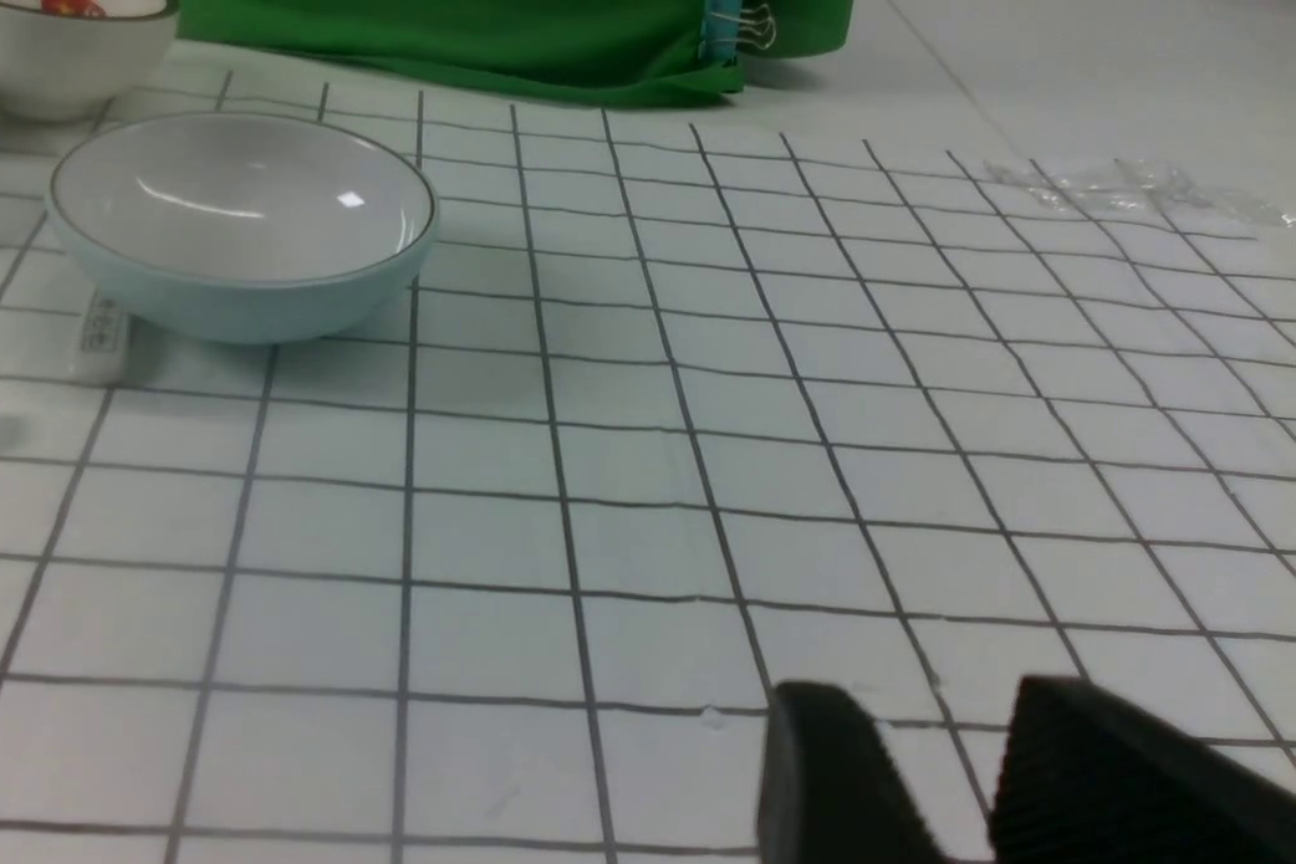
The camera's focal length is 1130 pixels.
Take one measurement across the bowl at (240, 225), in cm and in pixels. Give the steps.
True span ≈ 12.3 cm
Edges: (50, 219), (436, 237)
Span in the image = √((436 - 50)² + (237 - 219)²) = 386 px
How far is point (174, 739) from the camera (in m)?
0.261
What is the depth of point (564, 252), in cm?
46.3
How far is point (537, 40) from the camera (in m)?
0.596
